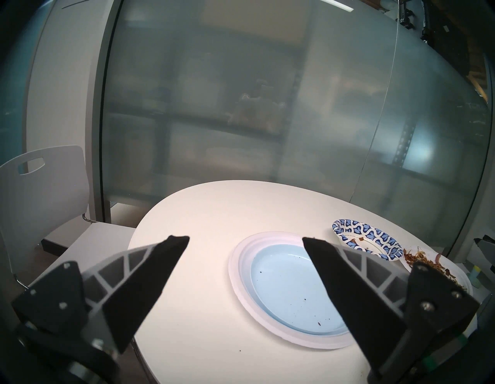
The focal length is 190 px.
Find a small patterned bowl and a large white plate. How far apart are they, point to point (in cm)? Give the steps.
Small patterned bowl: pixel (361, 236), depth ≈ 51.0 cm
Large white plate: pixel (277, 284), depth ≈ 29.6 cm
Offset in the image plane ≈ 28.0 cm
Depth offset = 51.0 − 29.6 = 21.4 cm
Total distance = √(offset in the image plane² + depth offset²) = √(28.0² + 21.4²) = 35.2 cm
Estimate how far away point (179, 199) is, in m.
0.522
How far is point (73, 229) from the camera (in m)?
0.959
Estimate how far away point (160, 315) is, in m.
0.212
